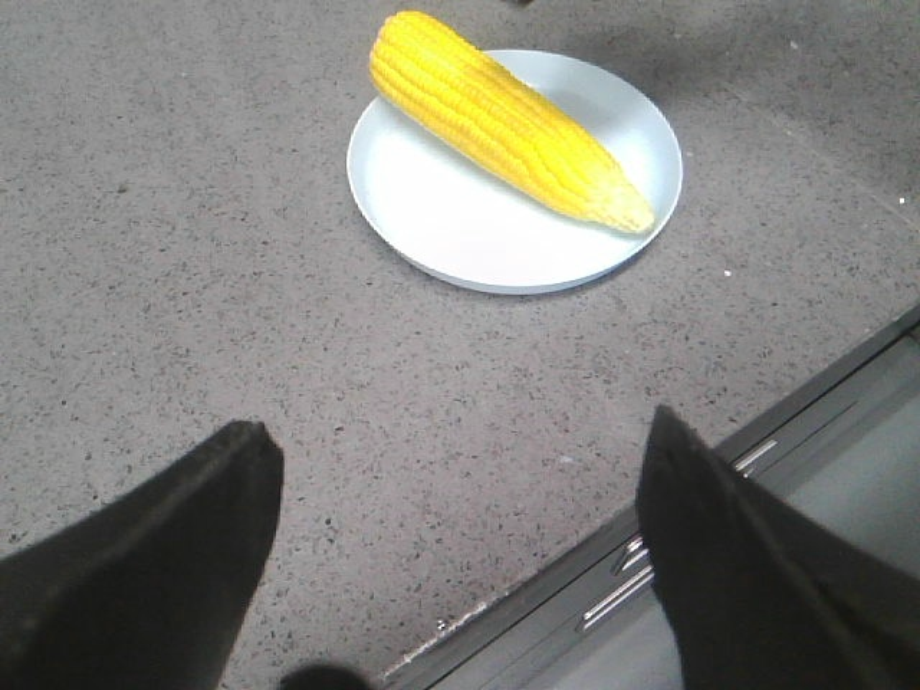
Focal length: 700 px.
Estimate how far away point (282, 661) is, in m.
0.26
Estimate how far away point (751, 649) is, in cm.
8.2
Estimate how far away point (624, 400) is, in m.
0.33
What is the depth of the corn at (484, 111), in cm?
37.5
